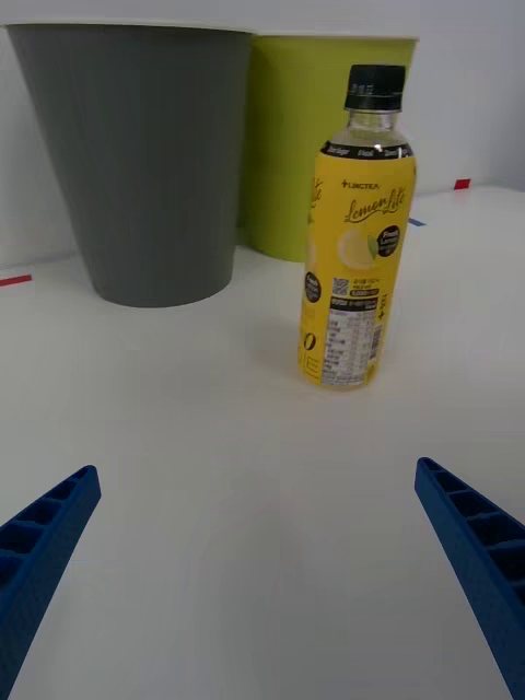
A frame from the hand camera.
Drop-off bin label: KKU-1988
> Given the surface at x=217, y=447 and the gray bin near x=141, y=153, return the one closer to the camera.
surface at x=217, y=447
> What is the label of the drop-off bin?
The drop-off bin's label is KKU-1988.
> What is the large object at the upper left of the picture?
A dark gray bin
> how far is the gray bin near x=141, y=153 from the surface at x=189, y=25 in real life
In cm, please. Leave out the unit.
9.4
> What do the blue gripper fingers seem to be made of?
They seem to be made of plastic.
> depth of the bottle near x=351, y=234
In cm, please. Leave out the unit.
25.6
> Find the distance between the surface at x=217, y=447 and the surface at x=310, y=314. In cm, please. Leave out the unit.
11.1
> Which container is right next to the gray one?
A yellow-green bin is right next to the gray one.
